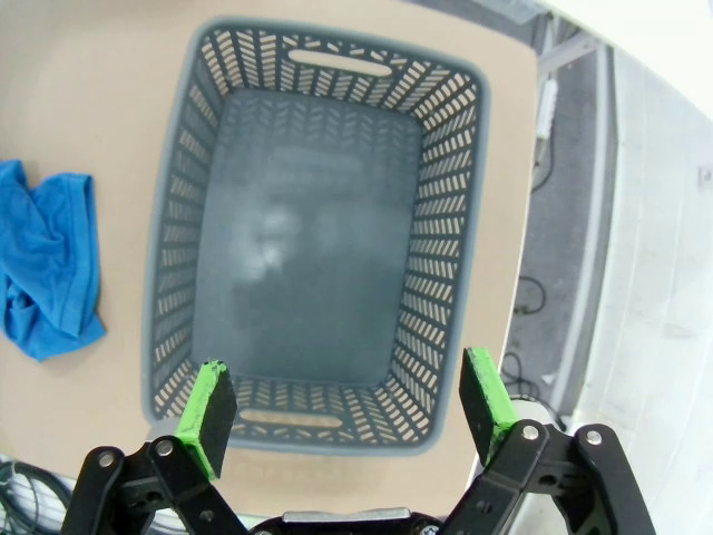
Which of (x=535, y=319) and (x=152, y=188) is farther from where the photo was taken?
(x=535, y=319)

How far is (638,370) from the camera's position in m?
1.335

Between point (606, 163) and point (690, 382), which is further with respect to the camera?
point (606, 163)

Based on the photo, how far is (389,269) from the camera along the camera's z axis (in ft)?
1.399

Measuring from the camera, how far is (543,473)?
0.278 ft

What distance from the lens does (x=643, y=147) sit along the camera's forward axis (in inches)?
54.95

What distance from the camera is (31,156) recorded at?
324mm

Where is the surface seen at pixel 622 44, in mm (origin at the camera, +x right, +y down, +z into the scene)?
(409, -361, 464)

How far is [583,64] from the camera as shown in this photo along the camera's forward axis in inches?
58.95

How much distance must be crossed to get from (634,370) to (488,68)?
1484 mm

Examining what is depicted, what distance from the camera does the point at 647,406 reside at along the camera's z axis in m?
1.254

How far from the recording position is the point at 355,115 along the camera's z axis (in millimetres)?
407

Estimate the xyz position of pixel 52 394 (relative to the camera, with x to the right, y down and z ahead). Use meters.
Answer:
(-0.343, 0.133, 0.343)

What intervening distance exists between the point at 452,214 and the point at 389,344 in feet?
0.544

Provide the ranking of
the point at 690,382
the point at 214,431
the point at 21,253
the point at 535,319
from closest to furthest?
1. the point at 214,431
2. the point at 21,253
3. the point at 690,382
4. the point at 535,319

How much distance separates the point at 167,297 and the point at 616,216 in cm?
183.6

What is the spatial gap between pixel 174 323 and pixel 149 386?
0.243ft

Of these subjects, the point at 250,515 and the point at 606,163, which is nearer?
the point at 250,515

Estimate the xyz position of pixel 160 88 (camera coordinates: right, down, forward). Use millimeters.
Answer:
(-209, -194, 356)

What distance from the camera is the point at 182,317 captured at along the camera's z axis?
34.2cm

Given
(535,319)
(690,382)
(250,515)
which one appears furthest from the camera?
(535,319)

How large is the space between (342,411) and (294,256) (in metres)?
0.159

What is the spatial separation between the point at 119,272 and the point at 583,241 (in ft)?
5.586
